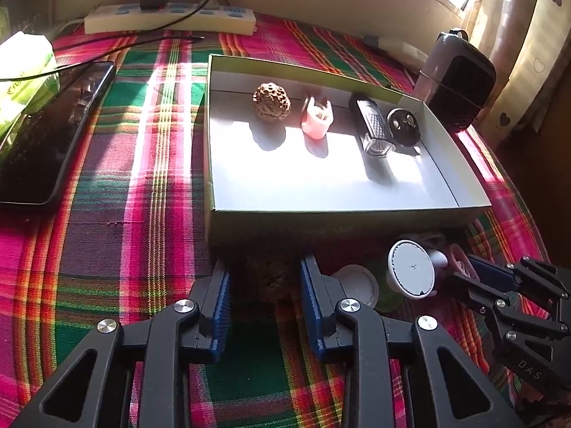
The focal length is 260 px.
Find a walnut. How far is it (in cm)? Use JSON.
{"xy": [271, 101], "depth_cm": 18.1}
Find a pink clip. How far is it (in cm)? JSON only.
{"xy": [318, 116], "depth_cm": 20.4}
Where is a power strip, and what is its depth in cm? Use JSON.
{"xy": [126, 17], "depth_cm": 26.1}
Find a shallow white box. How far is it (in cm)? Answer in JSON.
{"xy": [271, 180], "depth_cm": 16.6}
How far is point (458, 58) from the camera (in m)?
0.221
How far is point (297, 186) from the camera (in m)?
0.169
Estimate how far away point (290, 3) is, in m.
0.411
